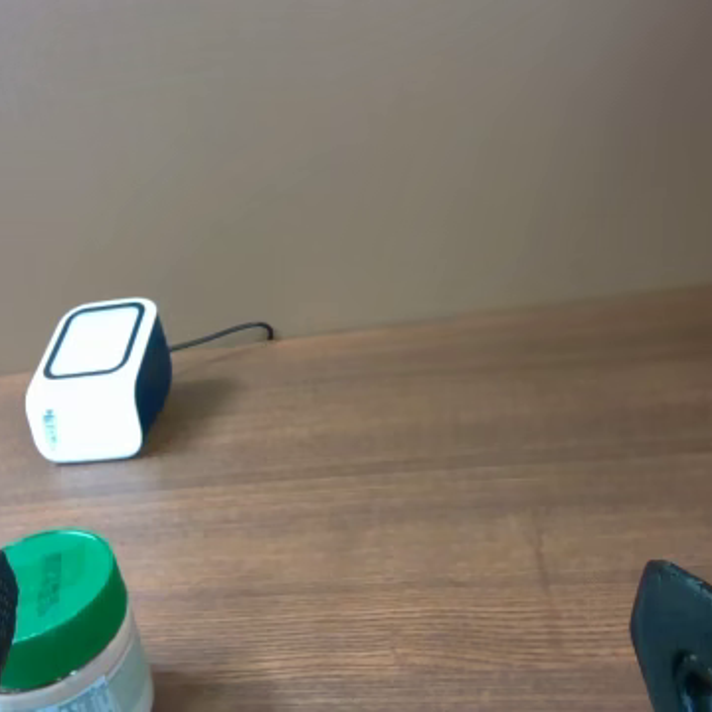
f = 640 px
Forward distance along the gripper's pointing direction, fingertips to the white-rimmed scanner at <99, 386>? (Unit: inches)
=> 13.8 inches
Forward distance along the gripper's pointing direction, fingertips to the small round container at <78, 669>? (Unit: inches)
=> 3.7 inches
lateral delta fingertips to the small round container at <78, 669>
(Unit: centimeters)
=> 9.2 centimeters left
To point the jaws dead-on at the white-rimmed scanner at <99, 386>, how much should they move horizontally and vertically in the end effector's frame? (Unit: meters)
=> 0.169 meters left and 0.149 meters down
